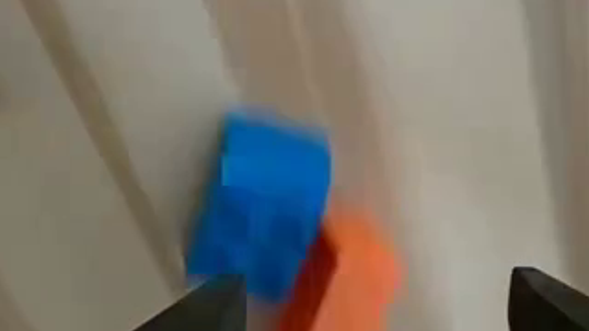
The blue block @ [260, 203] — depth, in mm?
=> 166 mm from the camera.
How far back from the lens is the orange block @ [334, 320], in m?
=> It's 0.171 m away.
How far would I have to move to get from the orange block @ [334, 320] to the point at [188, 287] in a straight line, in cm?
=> The distance is about 5.3 cm.
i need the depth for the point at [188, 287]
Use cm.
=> The camera is 19.7 cm from the point at [188, 287].
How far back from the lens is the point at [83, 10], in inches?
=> Looks like 6.3 in.
